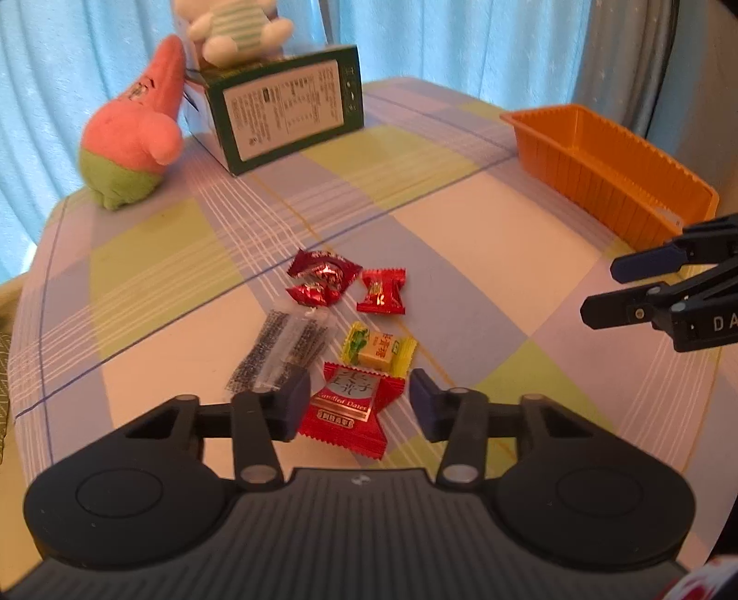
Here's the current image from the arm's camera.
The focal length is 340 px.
(1) Estimate how far from the lens point <79, 377> is.
(1) 107mm
(2) 214mm
Solution: 2
(2) Estimate how far from the lens point <593, 94> is.
(1) 257mm
(2) 872mm
(3) 473mm
(4) 139mm
Solution: 2
(3) Estimate how far from the lens point <212, 193> is.
(1) 157mm
(2) 240mm
(3) 368mm
Solution: 3
(4) Estimate how far from the lens point <464, 204> is.
(1) 330mm
(2) 709mm
Solution: 1
(5) Estimate how far from the lens point <493, 395> is.
(1) 53mm
(2) 202mm
(3) 103mm
(4) 27mm
Solution: 2
